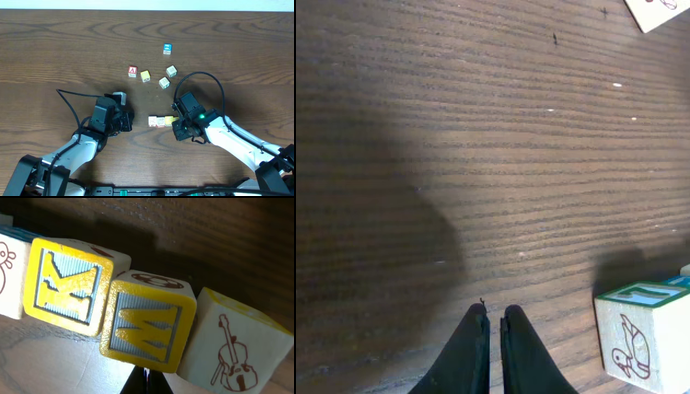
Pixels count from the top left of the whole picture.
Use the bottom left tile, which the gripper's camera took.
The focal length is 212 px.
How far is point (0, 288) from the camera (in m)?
0.08
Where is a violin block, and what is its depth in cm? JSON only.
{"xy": [239, 350], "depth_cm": 7.0}
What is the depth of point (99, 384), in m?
0.12
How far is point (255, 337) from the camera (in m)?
0.07
